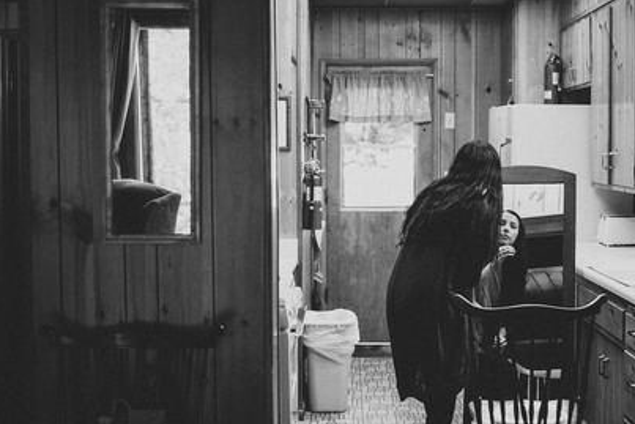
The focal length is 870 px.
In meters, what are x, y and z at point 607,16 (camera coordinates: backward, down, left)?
(-4.67, -1.05, -1.57)

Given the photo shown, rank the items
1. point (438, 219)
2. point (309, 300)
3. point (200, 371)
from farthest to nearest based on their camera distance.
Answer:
point (309, 300)
point (438, 219)
point (200, 371)

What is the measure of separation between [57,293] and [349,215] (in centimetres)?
374

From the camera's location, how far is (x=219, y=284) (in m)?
2.74

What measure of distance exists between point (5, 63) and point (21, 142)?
63cm

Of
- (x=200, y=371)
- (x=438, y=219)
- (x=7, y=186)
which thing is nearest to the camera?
(x=200, y=371)

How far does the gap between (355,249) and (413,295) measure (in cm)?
295

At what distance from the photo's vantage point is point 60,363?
2727mm

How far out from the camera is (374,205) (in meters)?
6.43

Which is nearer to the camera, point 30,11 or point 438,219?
point 30,11

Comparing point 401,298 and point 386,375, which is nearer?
point 401,298

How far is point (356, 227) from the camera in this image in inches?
249

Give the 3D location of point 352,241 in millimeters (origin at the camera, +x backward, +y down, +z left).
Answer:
(-6332, 218, -253)

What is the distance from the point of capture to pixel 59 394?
109 inches

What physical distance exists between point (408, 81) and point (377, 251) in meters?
1.26

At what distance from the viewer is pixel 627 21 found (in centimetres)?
431

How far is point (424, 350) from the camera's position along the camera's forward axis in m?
3.38

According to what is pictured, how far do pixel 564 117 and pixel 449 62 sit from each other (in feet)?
4.25

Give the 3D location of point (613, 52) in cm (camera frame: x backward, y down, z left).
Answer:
(-456, -84, -156)

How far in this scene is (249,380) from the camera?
2.76 meters

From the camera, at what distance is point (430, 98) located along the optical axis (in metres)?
6.29

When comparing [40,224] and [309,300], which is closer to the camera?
[40,224]

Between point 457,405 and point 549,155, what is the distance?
5.18 feet
